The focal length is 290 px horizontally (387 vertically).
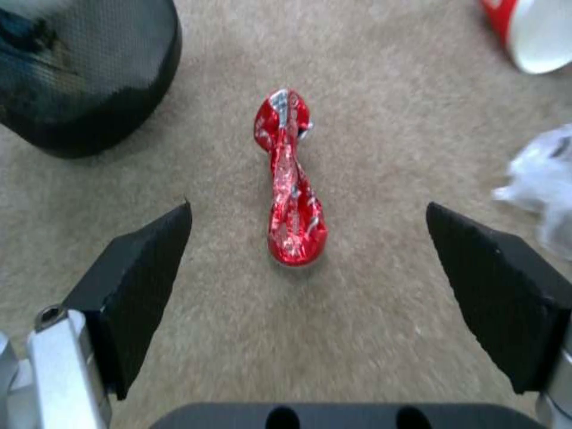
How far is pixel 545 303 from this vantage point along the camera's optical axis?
0.229 ft

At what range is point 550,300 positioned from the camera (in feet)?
0.23

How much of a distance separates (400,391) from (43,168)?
0.37 m

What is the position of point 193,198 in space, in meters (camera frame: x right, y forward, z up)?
(-0.090, 0.280, 0.012)

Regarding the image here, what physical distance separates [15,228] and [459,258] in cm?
35.9

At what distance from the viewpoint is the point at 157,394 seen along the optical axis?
0.21m

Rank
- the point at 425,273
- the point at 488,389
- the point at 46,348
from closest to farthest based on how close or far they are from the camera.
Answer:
1. the point at 46,348
2. the point at 488,389
3. the point at 425,273

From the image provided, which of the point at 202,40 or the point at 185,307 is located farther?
the point at 202,40

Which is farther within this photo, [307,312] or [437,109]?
[437,109]

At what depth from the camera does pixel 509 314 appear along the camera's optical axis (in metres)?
0.08

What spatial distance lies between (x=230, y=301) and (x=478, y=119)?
0.30 m

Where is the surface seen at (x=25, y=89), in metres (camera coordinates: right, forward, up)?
(-0.224, 0.246, 0.081)

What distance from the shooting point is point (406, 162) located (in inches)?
11.42

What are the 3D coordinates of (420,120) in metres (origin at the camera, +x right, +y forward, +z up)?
(0.147, 0.313, 0.078)

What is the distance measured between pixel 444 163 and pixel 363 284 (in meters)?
0.14

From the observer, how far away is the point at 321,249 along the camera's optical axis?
0.24 m

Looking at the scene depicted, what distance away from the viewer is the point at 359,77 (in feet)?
1.13

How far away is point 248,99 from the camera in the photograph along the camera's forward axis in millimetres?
331

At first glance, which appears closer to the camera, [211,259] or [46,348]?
[46,348]

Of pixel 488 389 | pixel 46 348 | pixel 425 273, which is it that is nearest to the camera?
pixel 46 348

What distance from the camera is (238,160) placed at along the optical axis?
11.69 inches

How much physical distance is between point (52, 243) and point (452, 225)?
1.045 feet

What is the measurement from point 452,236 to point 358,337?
5.28 inches
